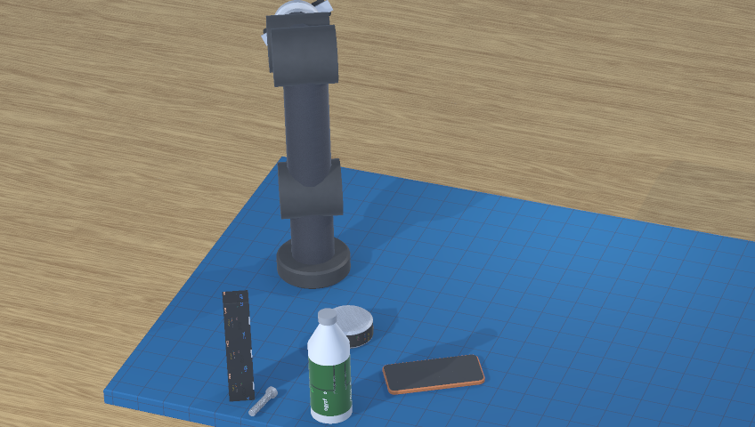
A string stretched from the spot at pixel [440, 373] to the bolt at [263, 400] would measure 0.30 meters.
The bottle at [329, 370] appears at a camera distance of 4.63 meters.
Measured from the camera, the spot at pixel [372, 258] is 5.08 meters away.
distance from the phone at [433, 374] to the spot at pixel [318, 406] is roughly 0.22 meters
